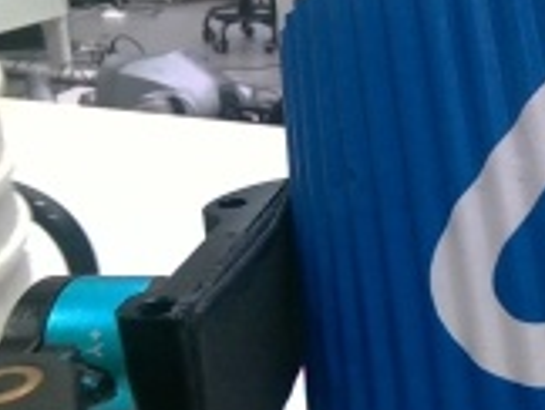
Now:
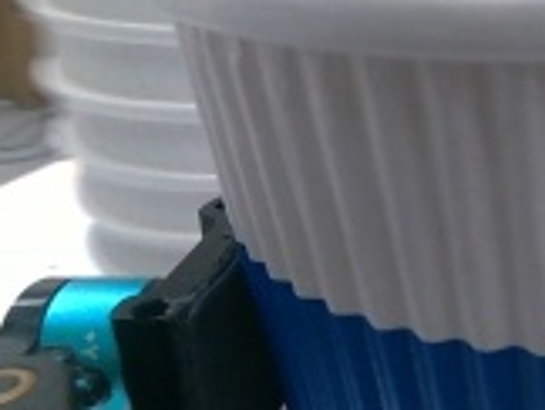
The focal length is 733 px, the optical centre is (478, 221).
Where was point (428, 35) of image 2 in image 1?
out of view
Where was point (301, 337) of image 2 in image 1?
on the gripper
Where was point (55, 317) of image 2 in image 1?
on the gripper
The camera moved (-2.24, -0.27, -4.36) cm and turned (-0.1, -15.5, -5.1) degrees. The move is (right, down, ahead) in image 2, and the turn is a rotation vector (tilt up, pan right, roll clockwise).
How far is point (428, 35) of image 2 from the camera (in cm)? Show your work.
Match in image 1: out of view, so can't triangulate
Depth by eye ≈ 4.5 cm
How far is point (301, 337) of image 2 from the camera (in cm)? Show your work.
Match in image 1: it moves with the camera, so can't triangulate
Depth by eye ≈ 6.8 cm
